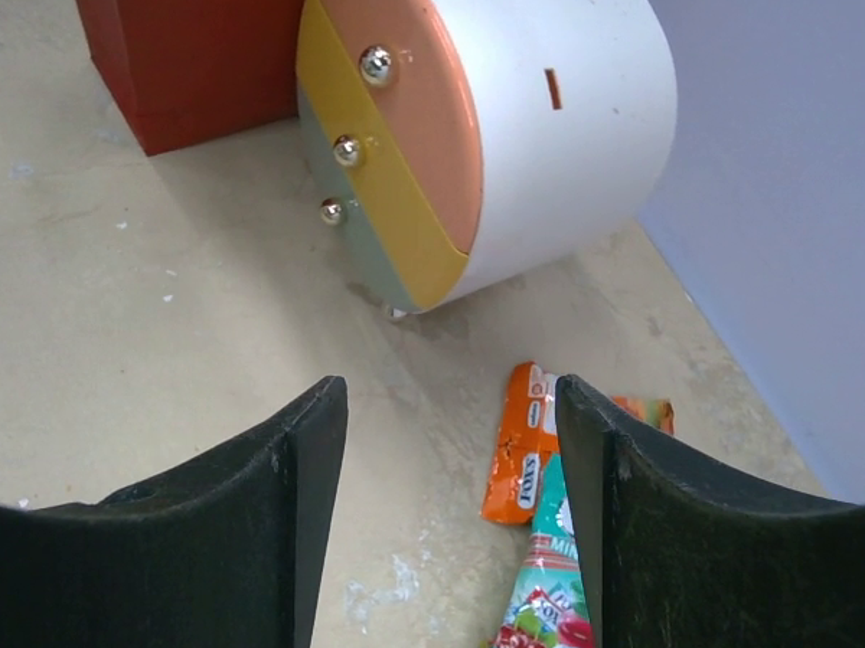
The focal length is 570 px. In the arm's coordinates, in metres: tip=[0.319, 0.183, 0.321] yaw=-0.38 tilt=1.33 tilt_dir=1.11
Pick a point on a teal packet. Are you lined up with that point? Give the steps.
Teal packet: pixel (547, 628)
Spot straight below the gripper: (318, 509)
Gap right in the image ≈ 0.160 m
Gap up in the image ≈ -0.080 m
Image right, in the arm's axes = (cos(yaw), sin(yaw)) = (cos(-0.38), sin(-0.38)) = (0.929, -0.371)
Image up, in the arm's axes = (-sin(yaw), cos(yaw)) = (0.371, 0.929)
Move = gap right × image right + gap up × image up = 0.160 × (0.929, -0.371) + (-0.080) × (0.371, 0.929) = (0.119, -0.134) m
Goal = tip + move = (0.319, 0.183) + (0.119, -0.134) = (0.438, 0.049) m
Length of the move = √(0.119² + (-0.134)²) = 0.179 m
Lined up (within 0.02 m)? 0.179 ≥ 0.02, so no
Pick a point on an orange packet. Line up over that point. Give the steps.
Orange packet: pixel (526, 439)
Spot straight below the gripper: (318, 509)
Gap right in the image ≈ 0.161 m
Gap up in the image ≈ 0.058 m
Image right, in the arm's axes = (cos(yaw), sin(yaw)) = (cos(-0.38), sin(-0.38)) = (0.929, -0.371)
Image up, in the arm's axes = (-sin(yaw), cos(yaw)) = (0.371, 0.929)
Move = gap right × image right + gap up × image up = 0.161 × (0.929, -0.371) + 0.058 × (0.371, 0.929) = (0.171, -0.006) m
Goal = tip + move = (0.319, 0.183) + (0.171, -0.006) = (0.490, 0.177) m
Length of the move = √(0.171² + (-0.006)²) = 0.171 m
Lined up before the move (within 0.02 m)? 0.171 ≥ 0.02, so no
